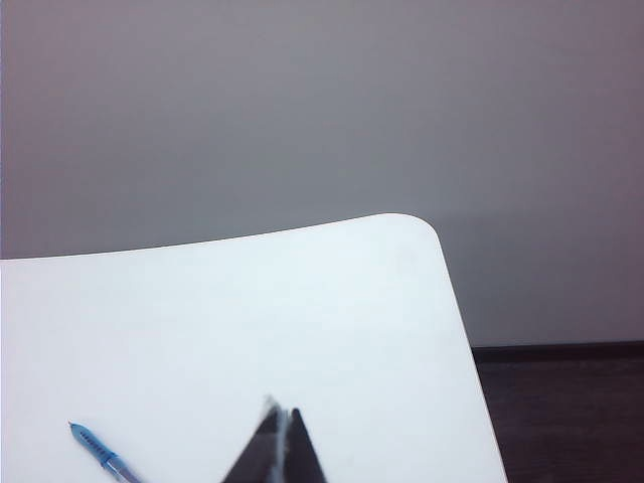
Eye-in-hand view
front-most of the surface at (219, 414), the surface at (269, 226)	the surface at (219, 414)
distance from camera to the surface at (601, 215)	82.9 centimeters
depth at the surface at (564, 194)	80.7 centimeters
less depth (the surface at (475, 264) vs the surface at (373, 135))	the surface at (373, 135)
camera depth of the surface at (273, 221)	88.3 centimeters
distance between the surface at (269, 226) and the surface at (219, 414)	58.8 centimeters
